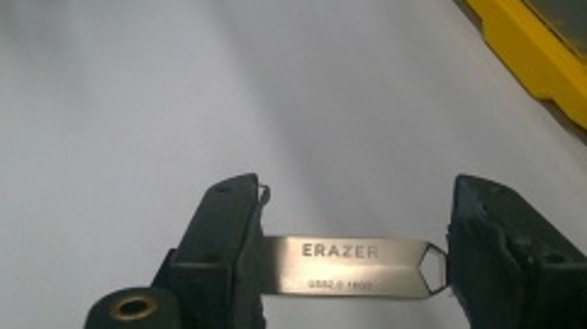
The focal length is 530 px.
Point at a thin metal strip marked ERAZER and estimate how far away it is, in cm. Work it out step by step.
Pixel: (349, 264)
Opposite edges: (267, 265), (444, 270)
Apparent size = √((444 - 267)² + (270 - 265)²) = 177 px
Real size ≈ 3.0 cm
Distance from the camera = focal length · real size / apparent size = 530 · 3.0 / 177 = 9.0 cm
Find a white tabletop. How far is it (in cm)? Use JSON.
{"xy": [40, 110], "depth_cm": 21.5}
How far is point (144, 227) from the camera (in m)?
0.191
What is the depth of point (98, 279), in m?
0.177
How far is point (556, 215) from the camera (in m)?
0.226
